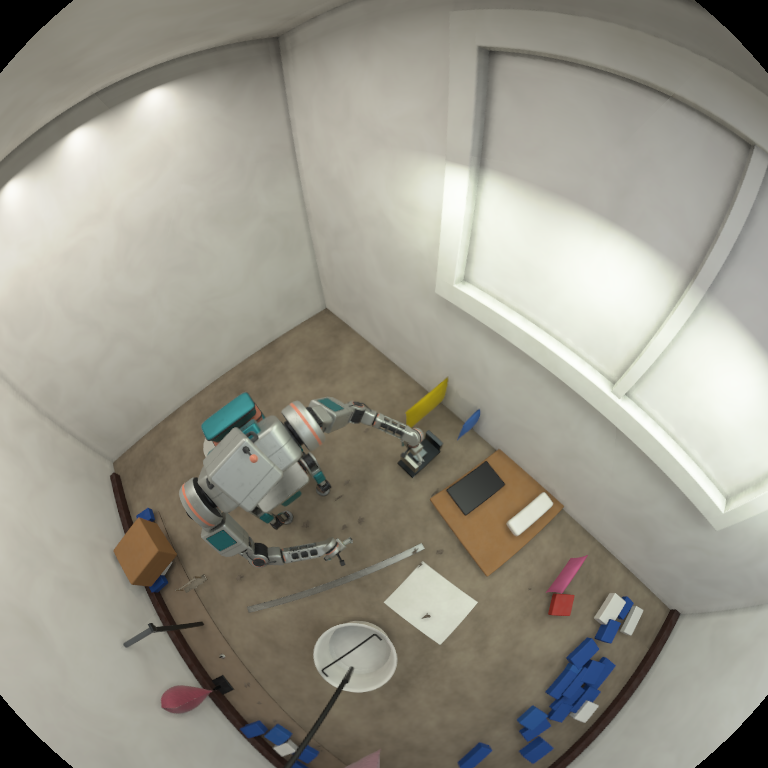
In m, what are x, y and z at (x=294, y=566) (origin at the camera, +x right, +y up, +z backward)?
(-0.574, -1.170, -1.603)

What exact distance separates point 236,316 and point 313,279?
79.0cm

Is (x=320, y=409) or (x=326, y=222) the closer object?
(x=320, y=409)

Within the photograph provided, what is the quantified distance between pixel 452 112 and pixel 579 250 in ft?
2.206

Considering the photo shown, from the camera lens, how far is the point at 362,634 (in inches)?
52.90

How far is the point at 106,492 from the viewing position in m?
1.619

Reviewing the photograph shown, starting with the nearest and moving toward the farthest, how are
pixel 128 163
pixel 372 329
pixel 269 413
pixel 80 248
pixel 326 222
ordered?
pixel 128 163 → pixel 80 248 → pixel 326 222 → pixel 269 413 → pixel 372 329

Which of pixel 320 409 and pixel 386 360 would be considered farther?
pixel 386 360

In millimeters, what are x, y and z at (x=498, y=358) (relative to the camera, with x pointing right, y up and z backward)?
(605, 135, -1492)

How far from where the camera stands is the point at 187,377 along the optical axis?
222.3 cm

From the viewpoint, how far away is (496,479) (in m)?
1.834

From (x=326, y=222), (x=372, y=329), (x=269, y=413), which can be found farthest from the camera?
(x=372, y=329)

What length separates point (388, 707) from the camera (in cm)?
103.1

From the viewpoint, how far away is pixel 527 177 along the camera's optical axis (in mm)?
781

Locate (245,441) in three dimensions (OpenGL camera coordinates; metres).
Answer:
(-0.380, -0.158, -0.747)

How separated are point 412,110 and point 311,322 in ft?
7.201

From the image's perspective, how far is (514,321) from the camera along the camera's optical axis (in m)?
1.188

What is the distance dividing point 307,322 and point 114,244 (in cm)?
192.9

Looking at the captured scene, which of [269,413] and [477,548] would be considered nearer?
[477,548]

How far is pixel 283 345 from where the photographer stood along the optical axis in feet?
8.778

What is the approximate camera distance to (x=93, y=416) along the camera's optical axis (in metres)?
1.625

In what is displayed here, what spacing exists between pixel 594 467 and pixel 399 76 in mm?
2127

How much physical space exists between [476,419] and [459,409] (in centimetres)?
20.0
